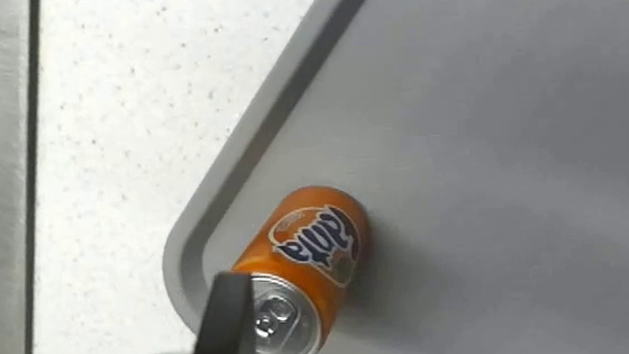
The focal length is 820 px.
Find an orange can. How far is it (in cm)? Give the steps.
Position in the image: (300, 257)
Edge pixels: (242, 254), (343, 301)
Span in the image = √((343 − 242)² + (301 − 254)²) = 111 px
Physical span ≈ 5.4 cm
Distance = focal length × physical span ÷ span in the image = 820 × 5.4 ÷ 111 = 39.9 cm
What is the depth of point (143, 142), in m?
0.485
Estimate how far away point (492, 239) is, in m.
0.455
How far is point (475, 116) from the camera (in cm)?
43.3
